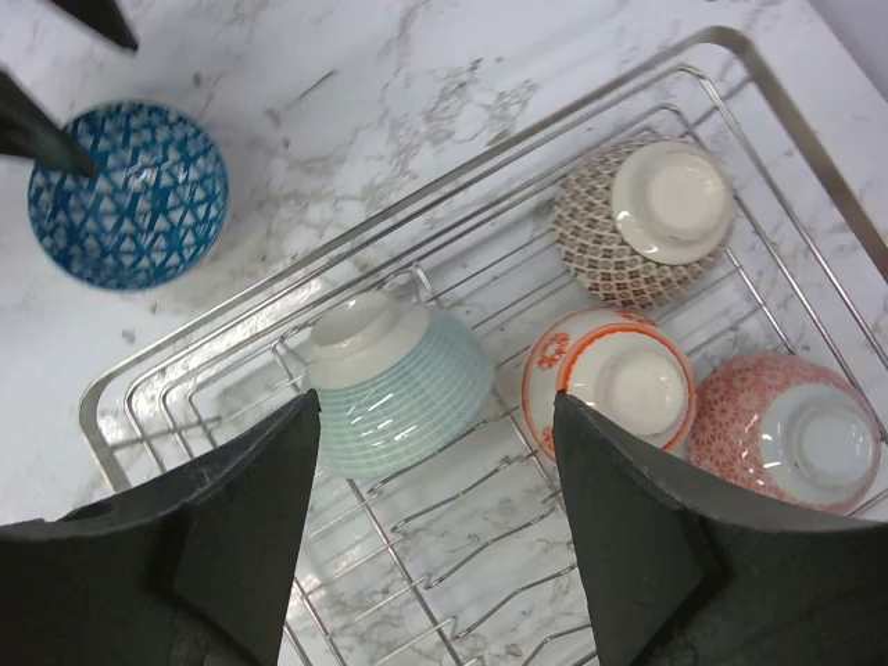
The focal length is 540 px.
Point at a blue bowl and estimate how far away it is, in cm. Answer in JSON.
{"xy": [131, 228], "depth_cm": 36.5}
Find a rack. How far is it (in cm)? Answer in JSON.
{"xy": [423, 561], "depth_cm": 36.8}
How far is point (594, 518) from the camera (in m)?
0.11
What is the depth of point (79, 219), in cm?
34.7
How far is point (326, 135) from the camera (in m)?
0.39
